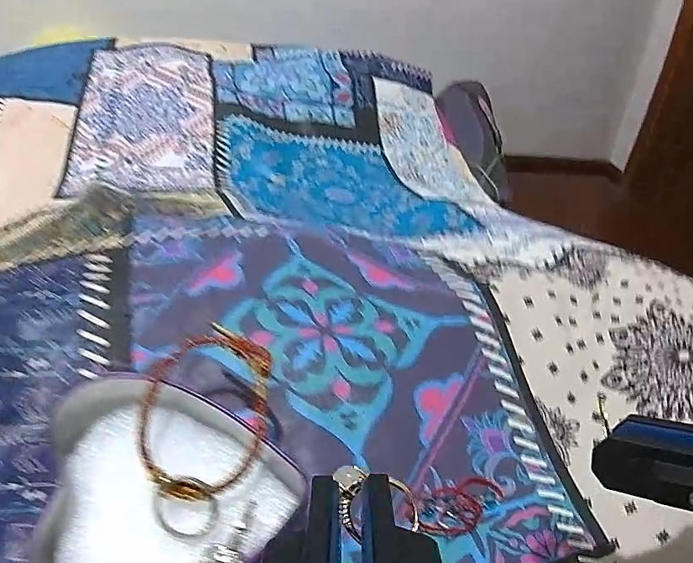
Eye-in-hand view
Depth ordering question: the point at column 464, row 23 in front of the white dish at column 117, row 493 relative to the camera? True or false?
false
